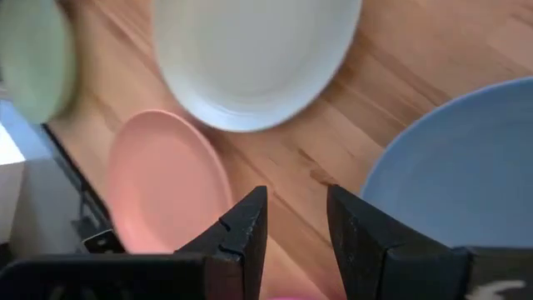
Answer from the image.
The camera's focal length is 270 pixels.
Which sideways direction is toward the blue plate seen at <450, 178> for the gripper, left or right?
A: right
B: left
A

Advancing 1.8 inches: do the gripper fingertips stop short of the blue plate seen at <450, 178>?
A: Yes
B: No
A

Horizontally in the photo, is the path from the off-white plate seen at <251, 52> to the blue plate seen at <450, 178> to the right or to the left?
A: left
B: right
B

Would going 10 inches forward take the gripper's fingertips beyond the off-white plate seen at <251, 52>?
A: No
B: Yes
B

Relative to where the blue plate seen at <450, 178> is in the frame, is the off-white plate seen at <251, 52> up or down?
A: down
B: up
B

